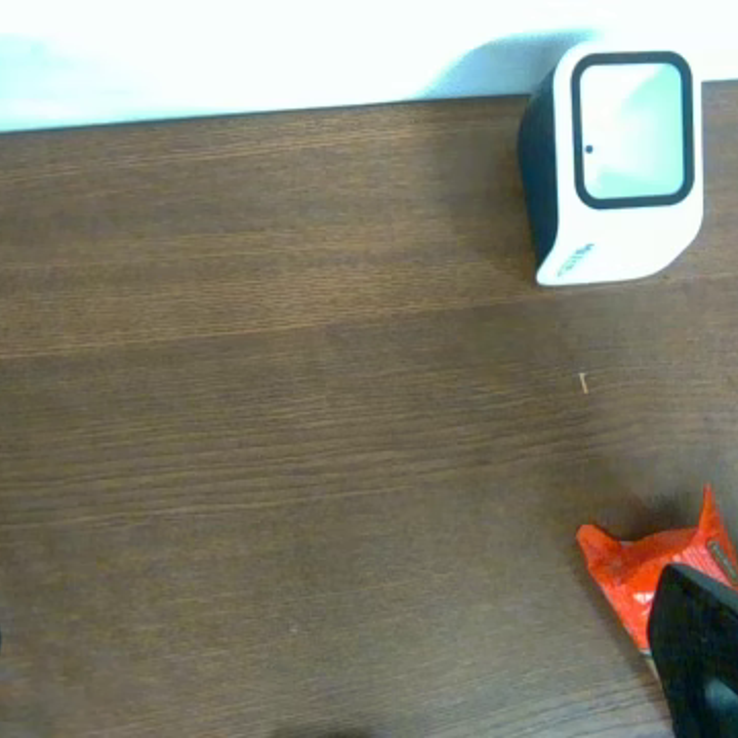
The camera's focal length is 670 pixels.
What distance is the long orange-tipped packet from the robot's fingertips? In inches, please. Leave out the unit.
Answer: 13.1
